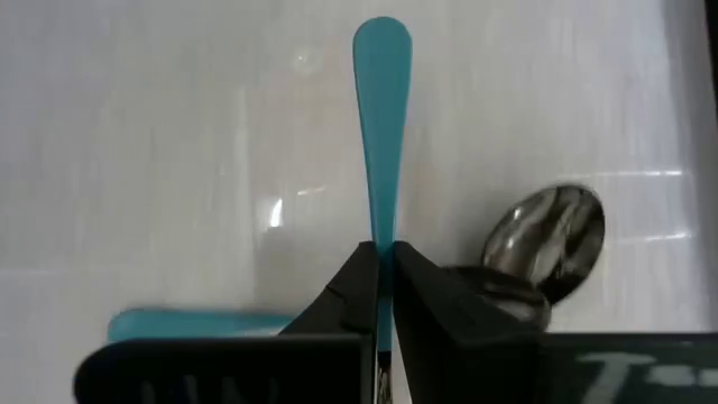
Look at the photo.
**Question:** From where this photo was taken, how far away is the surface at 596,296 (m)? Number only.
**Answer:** 0.150

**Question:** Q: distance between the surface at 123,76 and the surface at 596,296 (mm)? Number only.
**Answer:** 223

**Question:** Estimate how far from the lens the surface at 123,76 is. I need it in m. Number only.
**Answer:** 0.159

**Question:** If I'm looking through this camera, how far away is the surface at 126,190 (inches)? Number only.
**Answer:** 6.2

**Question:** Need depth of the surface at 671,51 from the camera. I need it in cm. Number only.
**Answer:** 15.1

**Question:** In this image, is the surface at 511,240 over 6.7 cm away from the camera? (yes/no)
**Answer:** yes

